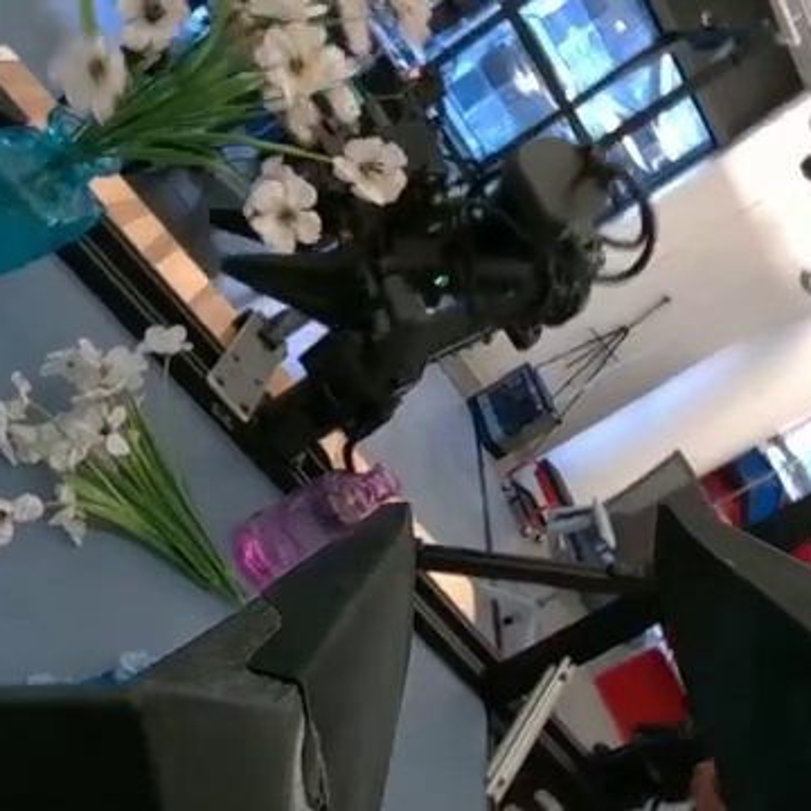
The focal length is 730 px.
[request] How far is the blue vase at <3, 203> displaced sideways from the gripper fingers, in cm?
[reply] Roughly 27.3 cm left.
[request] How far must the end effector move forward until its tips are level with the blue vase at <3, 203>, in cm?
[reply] 32.4 cm ahead.
